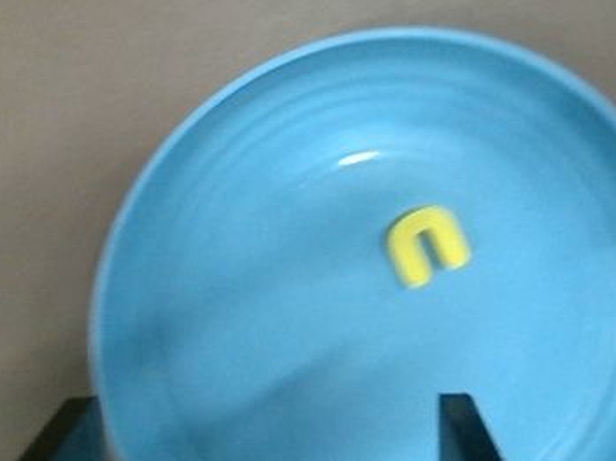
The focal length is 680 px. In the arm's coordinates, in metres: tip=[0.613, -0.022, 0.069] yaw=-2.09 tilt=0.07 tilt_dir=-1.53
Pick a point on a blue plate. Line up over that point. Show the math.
Blue plate: pixel (272, 354)
Going straight down, the gripper lands at: (269, 325)
Error right in the image: about 0.001 m
Error up in the image: about -0.011 m
Image right, in the arm's axes = (cos(yaw), sin(yaw)) = (cos(-2.09), sin(-2.09)) = (-0.496, -0.868)
Image up, in the arm's axes = (-sin(yaw), cos(yaw)) = (0.868, -0.496)
Move = error right * image right + error up * image up = 0.001 * (-0.496, -0.868) + (-0.011) * (0.868, -0.496) = (-0.010, 0.005) m
New position = tip + move = (0.613, -0.022) + (-0.010, 0.005) = (0.603, -0.017) m
Length of the move = sqrt((-0.010)^2 + 0.005^2) = 0.011 m
Lined up to begin with (within 0.02 m)? 0.011 < 0.02, so yes
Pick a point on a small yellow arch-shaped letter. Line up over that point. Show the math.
Small yellow arch-shaped letter: pixel (434, 223)
Going straight down, the gripper lands at: (269, 325)
Error right in the image: about 0.055 m
Error up in the image: about 0.035 m
Image right, in the arm's axes = (cos(yaw), sin(yaw)) = (cos(-2.09), sin(-2.09)) = (-0.496, -0.868)
Image up, in the arm's axes = (-sin(yaw), cos(yaw)) = (0.868, -0.496)
Move = error right * image right + error up * image up = 0.055 * (-0.496, -0.868) + 0.035 * (0.868, -0.496) = (0.003, -0.065) m
New position = tip + move = (0.613, -0.022) + (0.003, -0.065) = (0.616, -0.087) m
Length of the move = sqrt(0.003^2 + (-0.065)^2) = 0.065 m
Lined up to begin with (within 0.02 m)? 0.065 >= 0.02, so no
